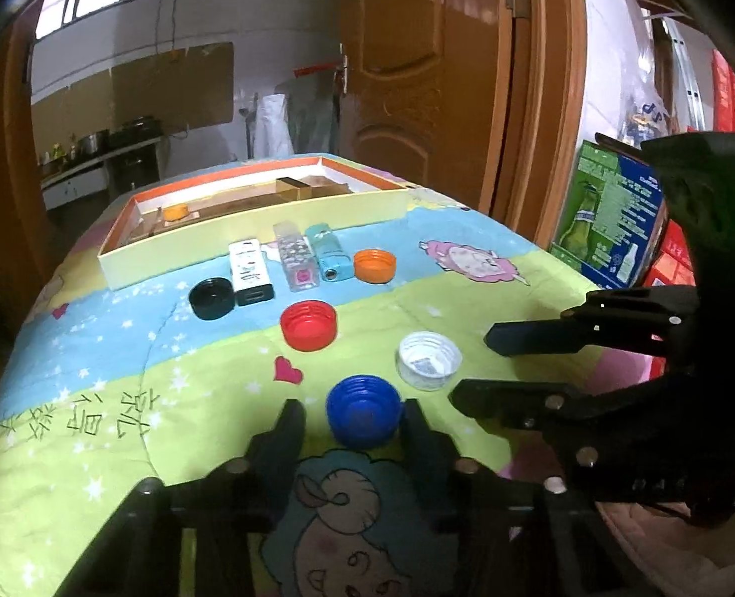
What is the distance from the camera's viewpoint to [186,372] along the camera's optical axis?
0.133 m

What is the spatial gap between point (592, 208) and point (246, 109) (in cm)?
220.1

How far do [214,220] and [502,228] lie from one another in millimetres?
314

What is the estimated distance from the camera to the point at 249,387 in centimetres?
13.2

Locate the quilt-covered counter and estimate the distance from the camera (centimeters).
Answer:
[108, 389], 11.4 centimeters

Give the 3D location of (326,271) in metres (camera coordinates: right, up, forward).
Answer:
(-0.028, 0.019, 0.205)

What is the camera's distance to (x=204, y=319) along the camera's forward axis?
16.8 centimetres

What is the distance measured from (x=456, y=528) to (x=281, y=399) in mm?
93

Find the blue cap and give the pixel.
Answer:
(365, 411)

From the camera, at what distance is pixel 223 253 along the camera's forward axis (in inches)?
9.24

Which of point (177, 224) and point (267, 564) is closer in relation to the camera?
point (267, 564)

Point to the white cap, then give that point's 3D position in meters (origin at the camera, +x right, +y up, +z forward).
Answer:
(428,360), at (0.030, -0.030, 0.147)

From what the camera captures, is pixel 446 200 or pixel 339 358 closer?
pixel 339 358

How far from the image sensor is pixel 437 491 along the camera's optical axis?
2.73 inches

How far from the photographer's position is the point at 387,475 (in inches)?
4.02

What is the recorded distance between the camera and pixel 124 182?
1263 mm

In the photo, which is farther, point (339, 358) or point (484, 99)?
point (484, 99)

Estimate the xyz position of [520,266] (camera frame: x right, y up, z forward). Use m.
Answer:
(0.141, 0.032, 0.258)

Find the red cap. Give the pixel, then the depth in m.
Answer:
(308, 325), 0.162 m

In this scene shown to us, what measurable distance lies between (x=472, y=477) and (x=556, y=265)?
283 mm

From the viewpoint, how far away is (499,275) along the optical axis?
0.238 m
